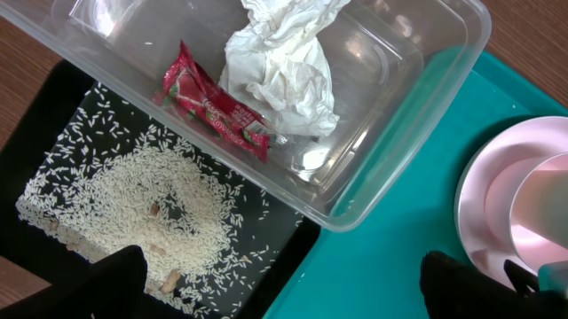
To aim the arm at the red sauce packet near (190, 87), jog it 8.5 cm left and 1.8 cm up.
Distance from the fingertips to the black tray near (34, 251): 32.0 cm.
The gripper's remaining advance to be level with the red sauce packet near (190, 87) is 18.8 cm.
